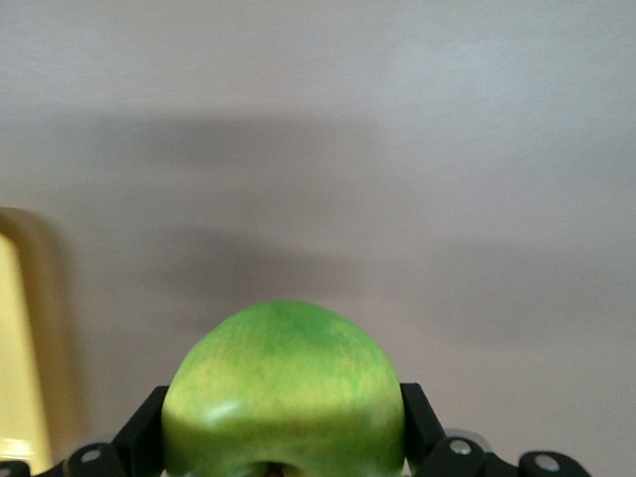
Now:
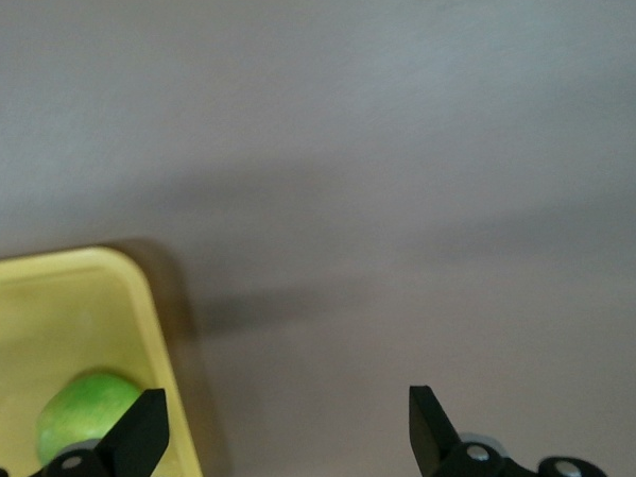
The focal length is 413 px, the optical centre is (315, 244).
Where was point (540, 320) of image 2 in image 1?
[443, 393]
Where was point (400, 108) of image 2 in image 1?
[336, 139]
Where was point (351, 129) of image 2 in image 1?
[279, 148]
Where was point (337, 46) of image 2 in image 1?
[278, 52]
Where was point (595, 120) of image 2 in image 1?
[545, 202]
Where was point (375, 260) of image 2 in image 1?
[280, 293]
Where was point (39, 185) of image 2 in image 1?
out of view
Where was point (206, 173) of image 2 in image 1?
[113, 158]
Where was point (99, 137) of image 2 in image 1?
out of view
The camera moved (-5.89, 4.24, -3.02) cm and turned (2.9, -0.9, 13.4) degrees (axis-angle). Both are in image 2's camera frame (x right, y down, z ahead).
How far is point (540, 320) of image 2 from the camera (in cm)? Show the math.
In image 1: (443, 393)
Lens distortion: small
With the camera's turn undone = (443, 393) rotated by (-2.9, 0.9, -13.4) degrees = (487, 382)
Shift in y = 382 - 320 = 62 px
Pixels from centre = 382 - 244 = 138 px
Depth = (focal length × move down - pixels from centre × move ahead) / shift = (413 × 4.24 - 138 × (-3.02)) / 62 = (1751.12 - (-416.76)) / 62 = 2167.88 / 62 = 35.0 cm
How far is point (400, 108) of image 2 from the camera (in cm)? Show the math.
In image 1: (336, 139)
Lens distortion: small
With the camera's turn undone = (336, 139) rotated by (-2.9, 0.9, -13.4) degrees = (320, 158)
Shift in x = 320 - 400 = -80 px
Pixels from centre = 320 - 315 = 5 px
Depth = (focal length × move right - pixels from centre × move ahead) / shift = (413 × (-5.89) - 5 × (-3.02)) / (-80) = (-2432.57 - (-15.1)) / (-80) = -2417.47 / (-80) = 30.2 cm
